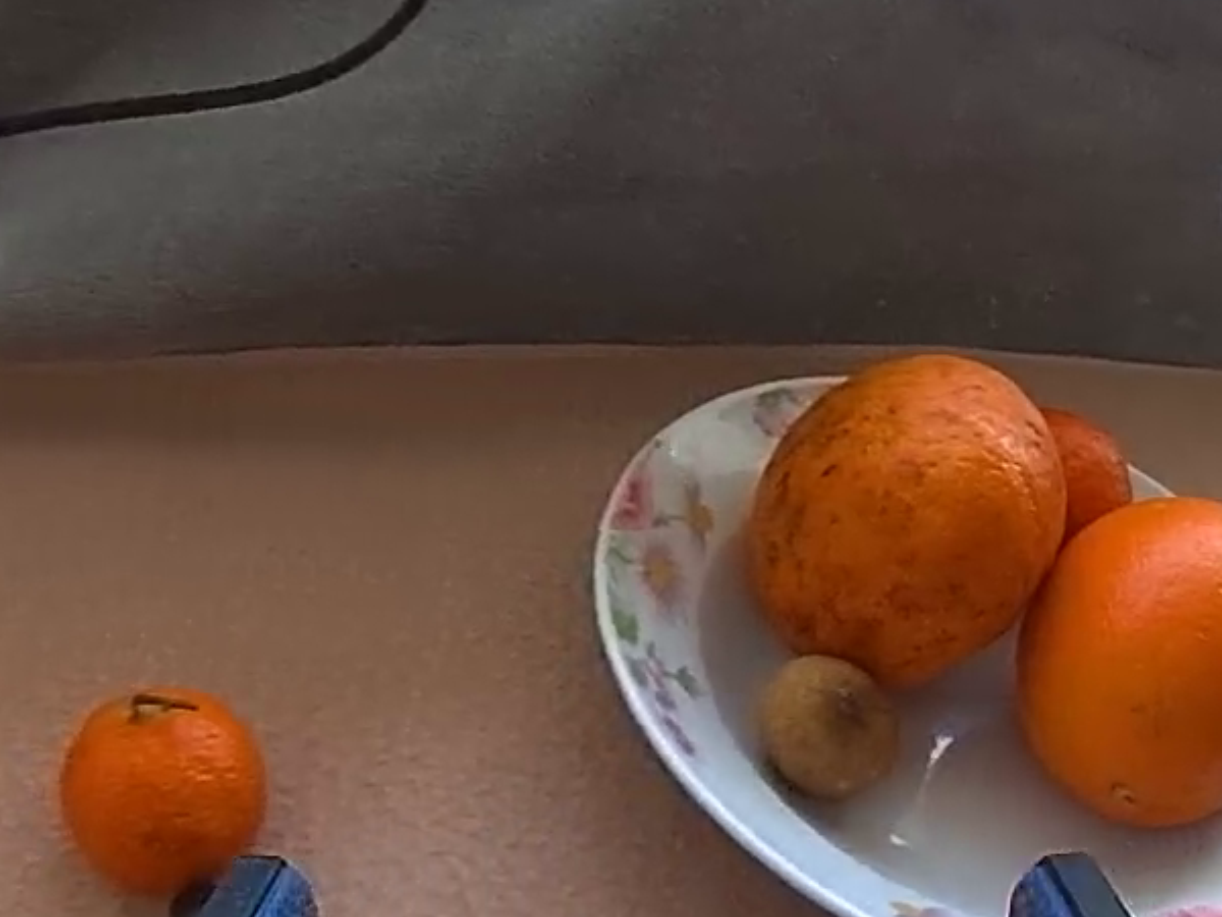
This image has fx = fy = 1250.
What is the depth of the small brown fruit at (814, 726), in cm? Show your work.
Real size ≈ 3.0 cm
Edges: (756, 709), (899, 751)
Size in the image = √((899 − 756)² + (751 − 709)²) = 149 px
Depth = focal length × real size / size in the image = 1250 × 3.0 / 149 = 25.2 cm
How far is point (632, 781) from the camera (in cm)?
24.6
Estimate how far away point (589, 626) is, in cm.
27.5
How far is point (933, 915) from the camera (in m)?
0.210
